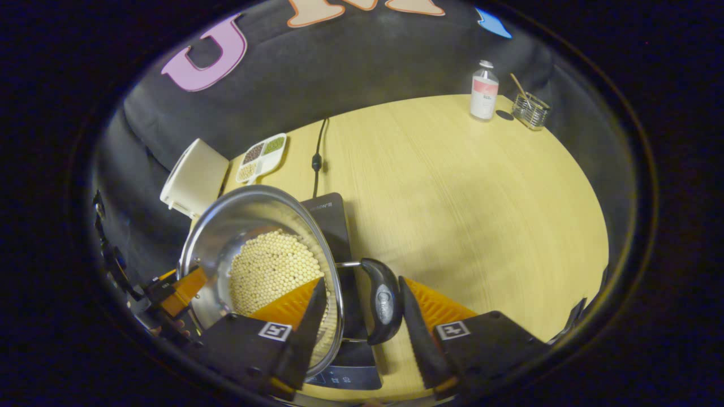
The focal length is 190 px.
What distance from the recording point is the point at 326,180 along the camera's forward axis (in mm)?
342

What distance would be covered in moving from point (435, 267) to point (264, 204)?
0.23m

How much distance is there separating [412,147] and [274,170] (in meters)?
0.32

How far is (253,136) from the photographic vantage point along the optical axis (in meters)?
0.43

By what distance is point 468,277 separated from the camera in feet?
0.66

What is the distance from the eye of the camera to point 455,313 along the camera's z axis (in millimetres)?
80

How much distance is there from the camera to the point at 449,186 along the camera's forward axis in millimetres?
273

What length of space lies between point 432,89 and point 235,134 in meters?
0.59

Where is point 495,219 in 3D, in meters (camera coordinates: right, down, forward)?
(0.205, 0.020, 0.226)

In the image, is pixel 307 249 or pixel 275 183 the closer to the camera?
pixel 307 249

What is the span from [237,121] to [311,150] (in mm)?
256

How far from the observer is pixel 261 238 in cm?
21.7

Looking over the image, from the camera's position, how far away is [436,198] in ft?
0.88

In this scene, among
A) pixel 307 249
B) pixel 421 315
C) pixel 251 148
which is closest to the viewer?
pixel 421 315

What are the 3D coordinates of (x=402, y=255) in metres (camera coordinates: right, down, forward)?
(0.056, 0.075, 0.240)

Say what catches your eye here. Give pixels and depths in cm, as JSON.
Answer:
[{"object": "bottle", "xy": [483, 90], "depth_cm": 23.9}, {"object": "cooktop", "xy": [334, 220], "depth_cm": 22.9}]

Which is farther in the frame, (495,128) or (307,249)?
(495,128)

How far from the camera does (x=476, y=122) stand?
1.080 feet
